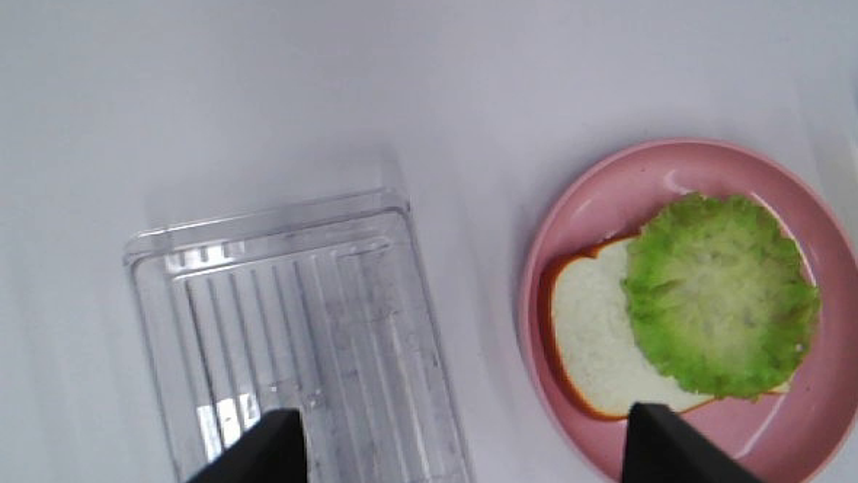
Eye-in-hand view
fingertip plane to the plate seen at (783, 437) - 25.4 centimetres
the plate left or right of hand - right
